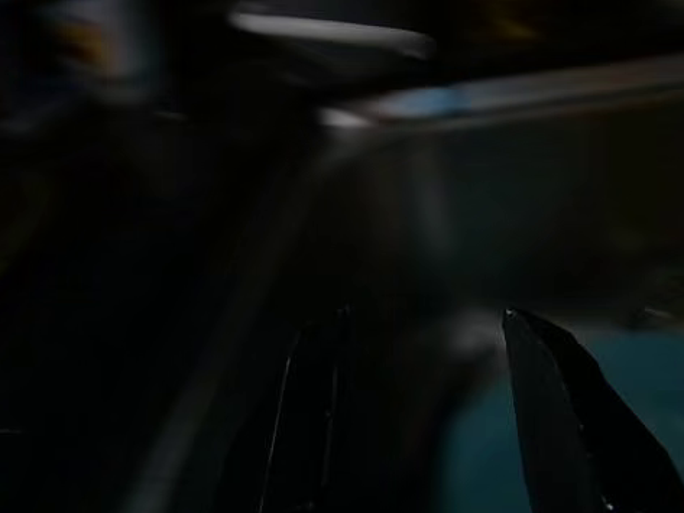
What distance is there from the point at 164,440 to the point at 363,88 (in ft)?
0.960

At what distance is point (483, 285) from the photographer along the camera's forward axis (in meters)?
0.454

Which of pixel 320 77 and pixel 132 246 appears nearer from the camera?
pixel 132 246

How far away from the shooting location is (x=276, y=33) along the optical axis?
1.236 ft

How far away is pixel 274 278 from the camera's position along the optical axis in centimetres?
28.0

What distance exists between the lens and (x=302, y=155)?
1.209ft

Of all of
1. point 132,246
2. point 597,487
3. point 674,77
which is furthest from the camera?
point 674,77

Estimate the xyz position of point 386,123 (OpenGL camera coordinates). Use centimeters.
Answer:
(3.1, 9.5, -41.0)

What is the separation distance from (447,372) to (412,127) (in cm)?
18.9

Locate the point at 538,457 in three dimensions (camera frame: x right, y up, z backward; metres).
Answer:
(0.029, -0.030, -0.087)

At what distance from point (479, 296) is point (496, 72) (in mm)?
172

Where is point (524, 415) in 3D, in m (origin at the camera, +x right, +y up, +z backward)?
(0.030, -0.027, -0.097)

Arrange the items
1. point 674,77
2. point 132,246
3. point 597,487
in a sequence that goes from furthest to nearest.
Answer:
point 674,77 > point 132,246 > point 597,487

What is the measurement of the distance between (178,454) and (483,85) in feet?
1.032

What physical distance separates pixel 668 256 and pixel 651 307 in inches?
1.66

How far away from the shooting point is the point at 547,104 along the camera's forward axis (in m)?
0.387

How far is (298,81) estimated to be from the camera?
42.3 cm

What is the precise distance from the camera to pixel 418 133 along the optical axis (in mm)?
405

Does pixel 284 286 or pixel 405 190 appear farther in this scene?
pixel 405 190

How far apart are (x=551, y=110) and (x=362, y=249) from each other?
160 millimetres

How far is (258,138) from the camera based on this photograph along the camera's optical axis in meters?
0.361

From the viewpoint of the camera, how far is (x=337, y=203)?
14.47 inches

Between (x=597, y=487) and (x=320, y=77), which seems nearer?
(x=597, y=487)
